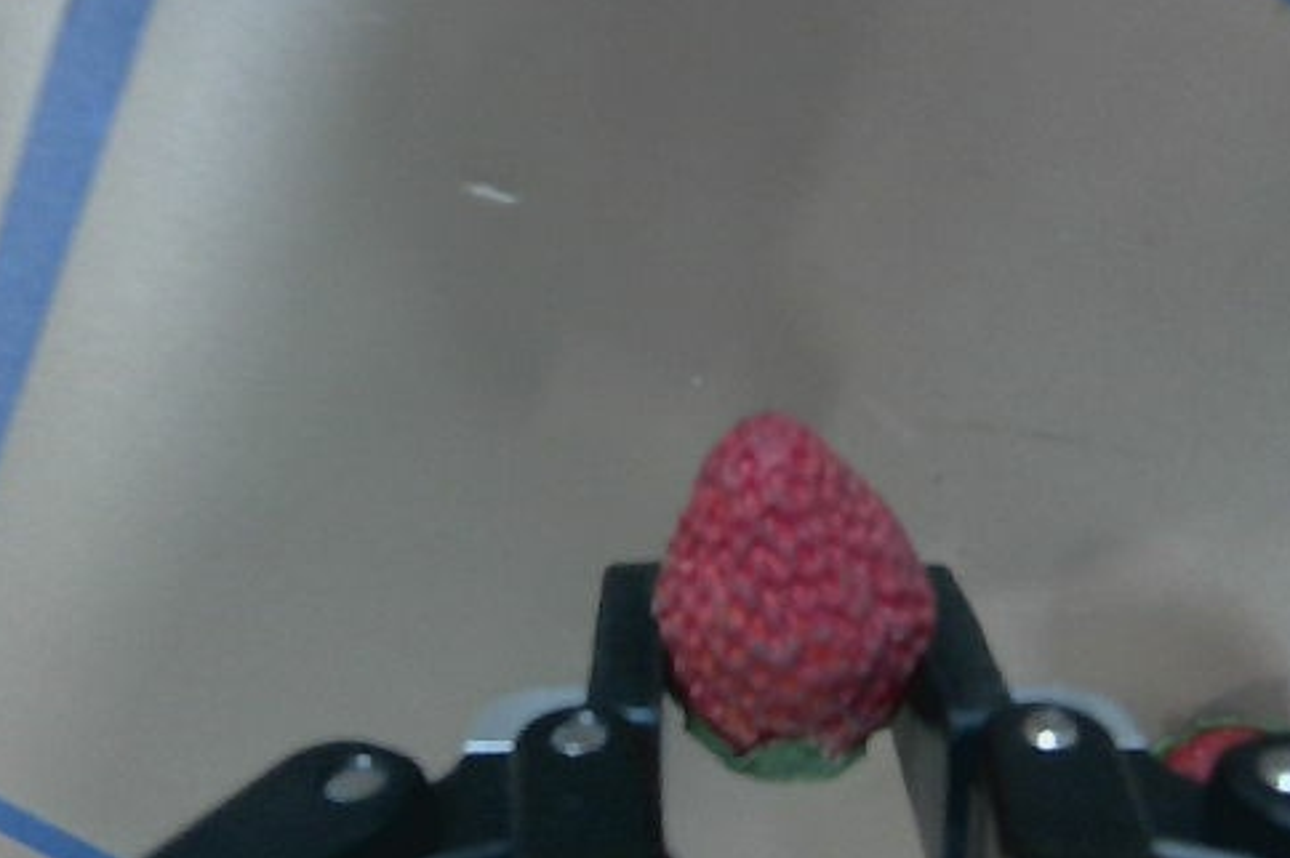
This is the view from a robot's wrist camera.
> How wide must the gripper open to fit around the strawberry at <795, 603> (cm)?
3.2 cm
